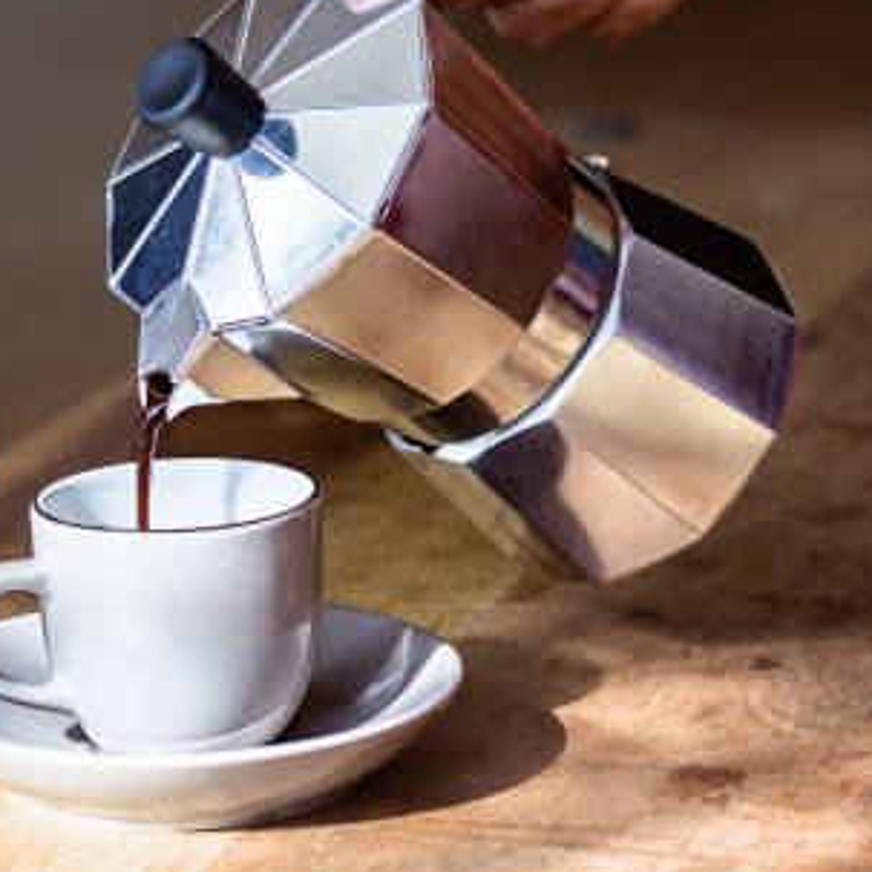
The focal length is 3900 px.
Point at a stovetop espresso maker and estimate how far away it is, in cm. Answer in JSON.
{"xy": [441, 266], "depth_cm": 82.1}
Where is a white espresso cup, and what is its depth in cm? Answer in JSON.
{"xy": [165, 605], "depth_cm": 80.1}
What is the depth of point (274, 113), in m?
0.815
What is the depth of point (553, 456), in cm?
88.1
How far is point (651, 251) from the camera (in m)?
0.882
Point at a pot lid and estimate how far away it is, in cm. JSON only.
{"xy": [289, 159], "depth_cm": 80.9}
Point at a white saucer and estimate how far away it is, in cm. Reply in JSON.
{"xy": [202, 784], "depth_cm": 79.1}
